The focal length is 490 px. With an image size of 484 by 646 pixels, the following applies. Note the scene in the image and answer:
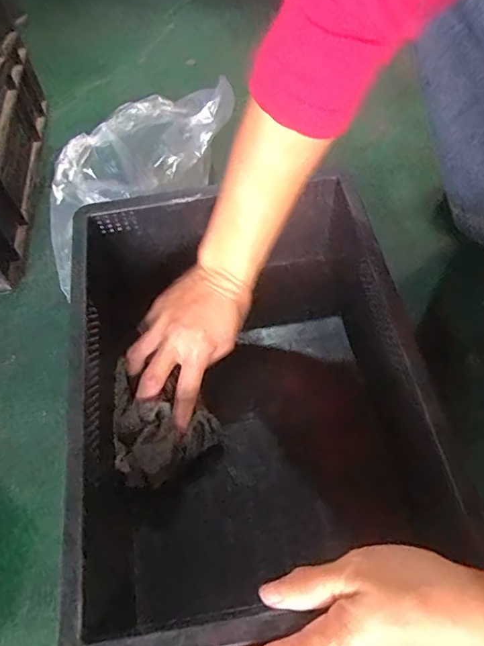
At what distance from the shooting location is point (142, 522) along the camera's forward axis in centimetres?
40.0

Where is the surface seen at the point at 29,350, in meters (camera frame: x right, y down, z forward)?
(-0.212, 0.027, 0.494)

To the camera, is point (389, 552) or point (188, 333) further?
point (188, 333)

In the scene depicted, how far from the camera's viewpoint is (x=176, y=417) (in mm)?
409

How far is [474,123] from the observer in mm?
390

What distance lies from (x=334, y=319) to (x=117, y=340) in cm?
25.1

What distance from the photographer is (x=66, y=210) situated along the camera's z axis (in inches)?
21.68

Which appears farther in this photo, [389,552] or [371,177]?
[371,177]

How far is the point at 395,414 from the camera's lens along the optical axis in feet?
1.42

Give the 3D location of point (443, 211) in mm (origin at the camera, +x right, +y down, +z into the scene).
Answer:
(236, -131, 571)

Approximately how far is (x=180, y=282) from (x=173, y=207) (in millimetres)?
68

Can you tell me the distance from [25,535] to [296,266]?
0.35 m

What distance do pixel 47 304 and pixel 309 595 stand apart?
386 mm

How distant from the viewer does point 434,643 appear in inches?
9.30

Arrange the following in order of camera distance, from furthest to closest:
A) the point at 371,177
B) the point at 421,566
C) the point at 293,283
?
1. the point at 371,177
2. the point at 293,283
3. the point at 421,566

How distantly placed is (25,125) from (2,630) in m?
0.53

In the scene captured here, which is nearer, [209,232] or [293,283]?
[209,232]

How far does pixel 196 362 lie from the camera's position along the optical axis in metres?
0.40

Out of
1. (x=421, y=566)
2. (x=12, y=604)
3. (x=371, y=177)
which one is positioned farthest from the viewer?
(x=371, y=177)

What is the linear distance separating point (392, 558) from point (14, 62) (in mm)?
636

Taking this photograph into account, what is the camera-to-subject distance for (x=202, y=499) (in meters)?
0.41

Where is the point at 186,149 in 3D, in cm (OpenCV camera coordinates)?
(-5.5, -17.1, 47.7)

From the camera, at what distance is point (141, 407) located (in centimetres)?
39.1
